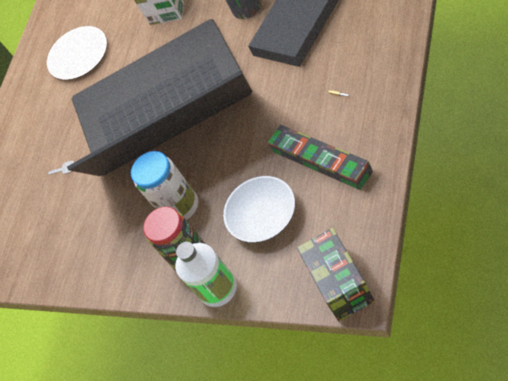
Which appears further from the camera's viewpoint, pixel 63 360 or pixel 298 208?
pixel 63 360

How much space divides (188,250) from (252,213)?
20.5 cm

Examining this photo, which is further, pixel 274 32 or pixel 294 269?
pixel 274 32

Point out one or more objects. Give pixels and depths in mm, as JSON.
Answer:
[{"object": "jar", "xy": [169, 232], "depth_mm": 1475}, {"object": "bottle", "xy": [205, 274], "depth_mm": 1435}]

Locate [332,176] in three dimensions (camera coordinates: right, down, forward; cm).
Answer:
(13.9, -2.4, 156.7)

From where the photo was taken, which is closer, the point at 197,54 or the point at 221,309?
the point at 221,309

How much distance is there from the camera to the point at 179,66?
1823mm

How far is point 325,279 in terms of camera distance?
1395mm

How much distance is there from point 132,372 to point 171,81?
2.905ft

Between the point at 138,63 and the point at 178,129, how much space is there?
23.8 cm

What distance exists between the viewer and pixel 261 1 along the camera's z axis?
1.849 m

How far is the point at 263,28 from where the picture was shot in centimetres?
176.9

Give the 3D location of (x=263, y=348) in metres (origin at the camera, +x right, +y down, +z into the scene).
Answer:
(0.023, 0.396, 2.245)

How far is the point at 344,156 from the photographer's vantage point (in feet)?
5.073

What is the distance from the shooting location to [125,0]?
2001 mm

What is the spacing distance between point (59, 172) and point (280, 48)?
50.9cm

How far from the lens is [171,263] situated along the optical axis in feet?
5.053

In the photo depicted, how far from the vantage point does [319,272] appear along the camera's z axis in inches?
55.29
